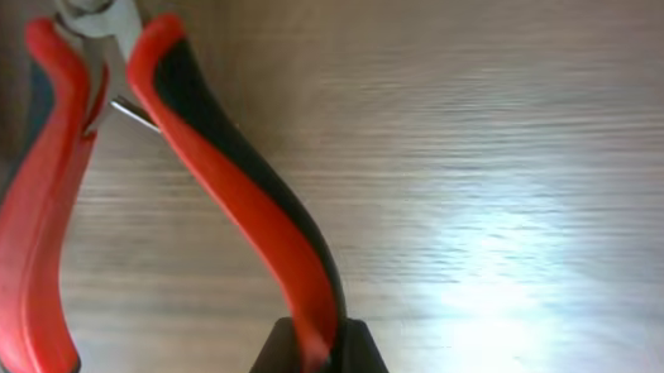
**Question:** The spot at (378, 291) and the spot at (228, 41): which one is nearer to the camera?
**Answer:** the spot at (228, 41)

**Question:** The spot at (229, 157) and the spot at (103, 306): which one is nearer to the camera?
**Answer:** the spot at (229, 157)

**Question:** The spot at (368, 178) and the spot at (557, 310): which one is nearer to the camera?
**Answer:** the spot at (368, 178)

**Question:** In the actual world, the spot at (229, 157) is how far from the spot at (378, 291)?
**Answer:** 8.3 centimeters

